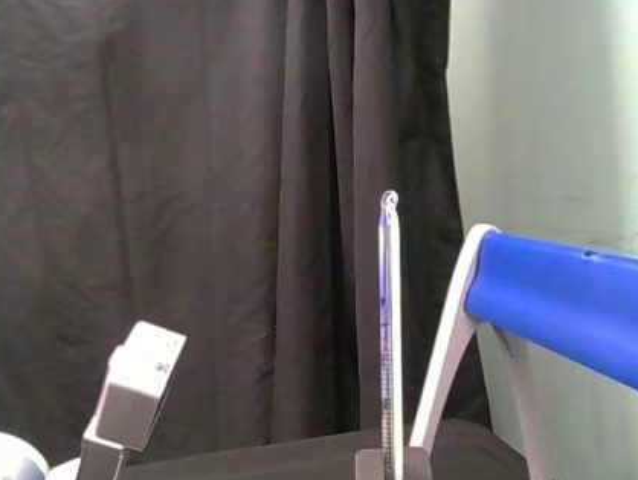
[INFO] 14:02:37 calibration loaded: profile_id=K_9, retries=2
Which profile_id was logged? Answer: The logged profile_id was K_9.
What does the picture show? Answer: A glass thermometer stands upright in front of a dark curtain, with a blue and white object on the right and a pale angular piece at the lower left.
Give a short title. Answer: Upright thermometer by dark curtain
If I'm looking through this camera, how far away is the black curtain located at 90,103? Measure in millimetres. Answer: ~1189 millimeters
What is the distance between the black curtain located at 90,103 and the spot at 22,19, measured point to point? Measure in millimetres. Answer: ~207 millimeters
